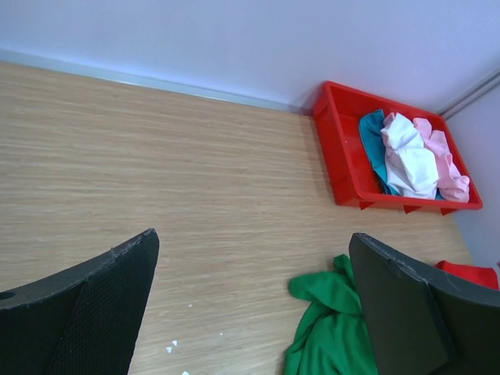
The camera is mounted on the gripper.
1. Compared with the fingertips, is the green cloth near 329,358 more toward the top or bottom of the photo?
bottom
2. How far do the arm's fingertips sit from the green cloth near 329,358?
approximately 0.409 meters
